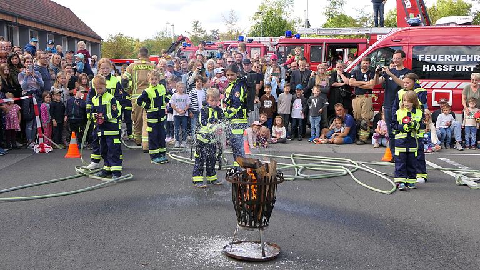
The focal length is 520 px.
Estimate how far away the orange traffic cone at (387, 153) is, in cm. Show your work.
Endpoints: (388, 144), (382, 161)
Physical size ~ 35.9 cm
Size in the image = sqrt((388 - 382)**2 + (161 - 144)**2) = 18 px
Depth = focal length * physical size / size in the image = 520 * 35.9 / 18 = 1037.1 cm
